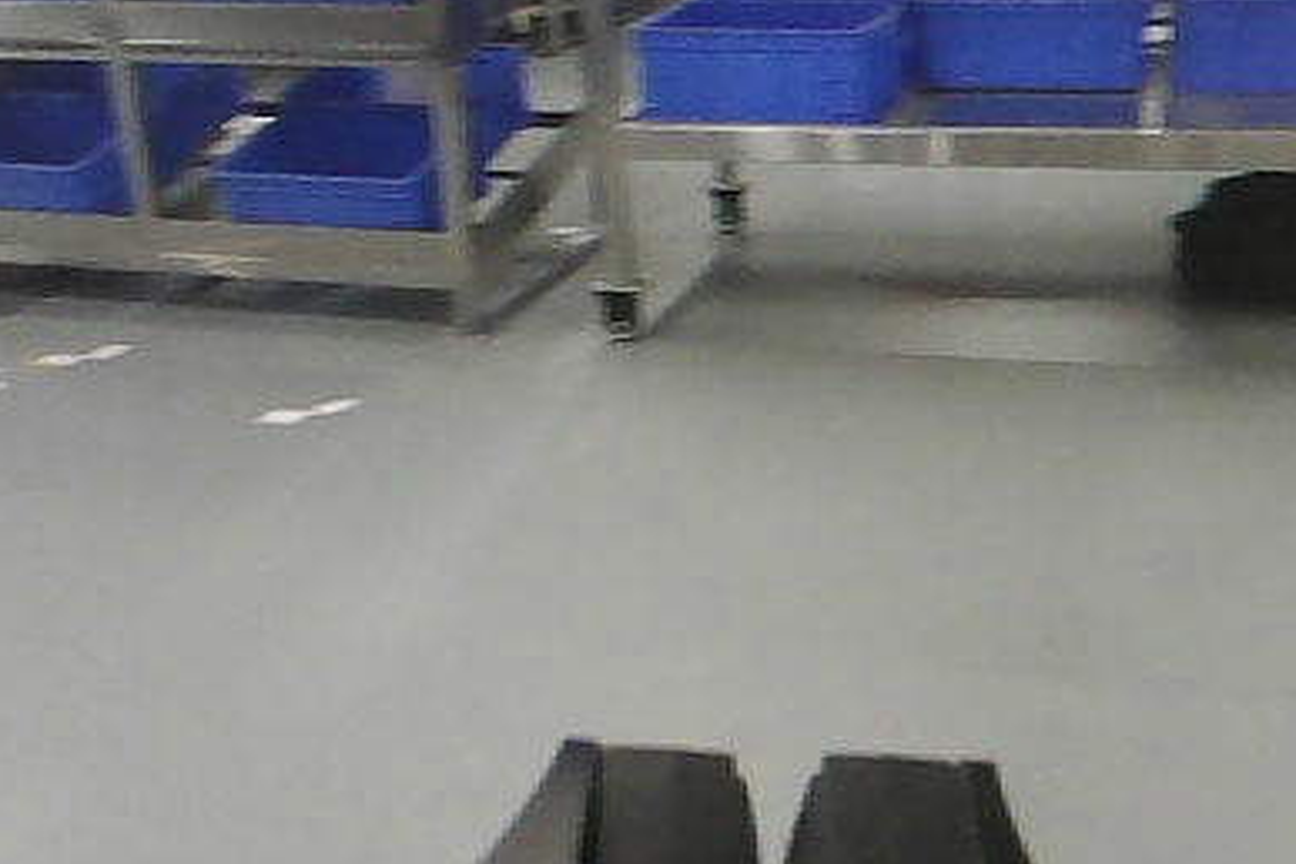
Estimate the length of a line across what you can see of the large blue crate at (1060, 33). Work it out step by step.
True size ≈ 38.9 cm
Edge pixels: (919, 33), (1143, 33)
Size in the image = 1143 - 919 = 224 px
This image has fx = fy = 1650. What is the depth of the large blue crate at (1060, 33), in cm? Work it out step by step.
Depth = focal length * true size / size in the image = 1650 * 38.9 / 224 = 286.5 cm
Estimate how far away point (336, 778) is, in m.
1.737
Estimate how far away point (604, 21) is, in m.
2.731
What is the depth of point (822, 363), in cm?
274.9
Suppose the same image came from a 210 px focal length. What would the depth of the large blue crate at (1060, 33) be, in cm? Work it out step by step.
Depth = focal length * true size / size in the image = 210 * 38.9 / 224 = 36.5 cm
